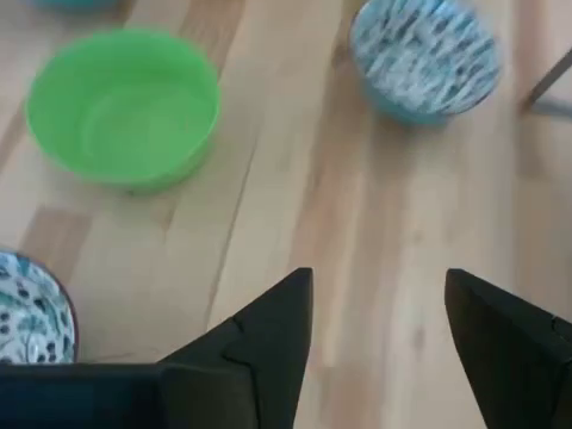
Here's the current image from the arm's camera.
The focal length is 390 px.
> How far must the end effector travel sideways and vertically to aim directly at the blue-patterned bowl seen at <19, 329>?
20.4 centimetres to the left; 8.7 centimetres down
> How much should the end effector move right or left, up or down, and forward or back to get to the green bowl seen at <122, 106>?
18.1 centimetres to the left; 3.2 centimetres up; 21.0 centimetres forward
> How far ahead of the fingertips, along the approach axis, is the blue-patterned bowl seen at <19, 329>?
Around 9.4 centimetres
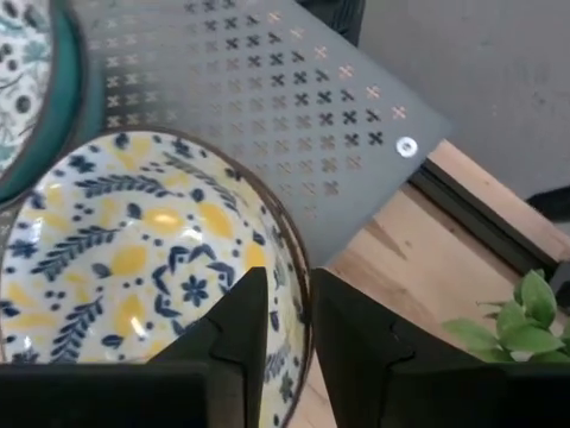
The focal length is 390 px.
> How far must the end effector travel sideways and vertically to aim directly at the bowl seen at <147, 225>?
5.0 centimetres to the left; 0.1 centimetres up
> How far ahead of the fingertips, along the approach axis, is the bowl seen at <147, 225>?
Around 4.0 centimetres
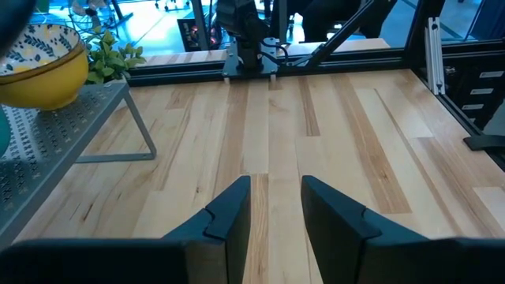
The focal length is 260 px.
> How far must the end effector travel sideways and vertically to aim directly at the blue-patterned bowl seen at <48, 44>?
27.3 centimetres to the left; 6.5 centimetres up
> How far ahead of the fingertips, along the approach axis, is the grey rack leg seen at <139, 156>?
Around 30.1 centimetres
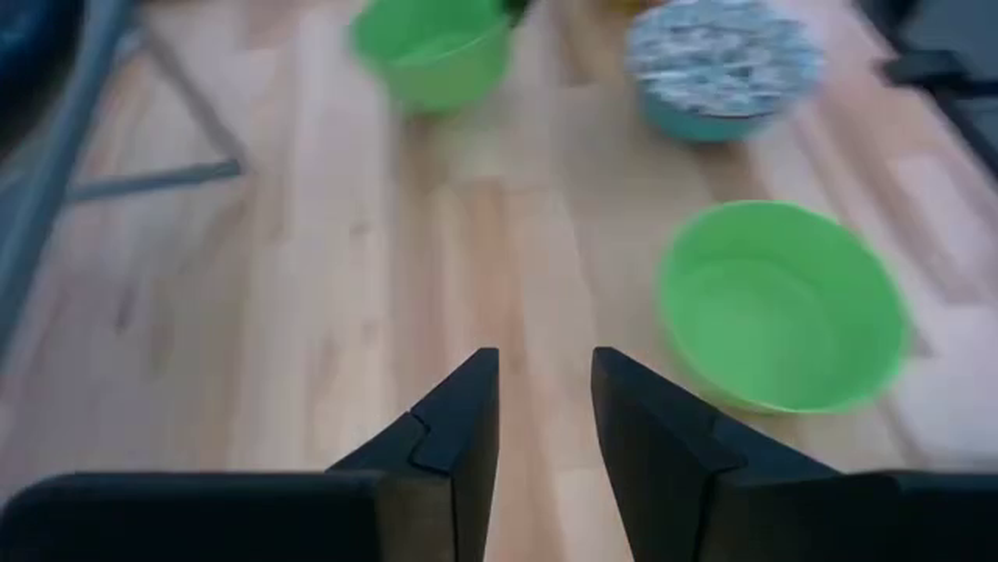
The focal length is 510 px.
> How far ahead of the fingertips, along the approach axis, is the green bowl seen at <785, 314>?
Around 17.2 centimetres
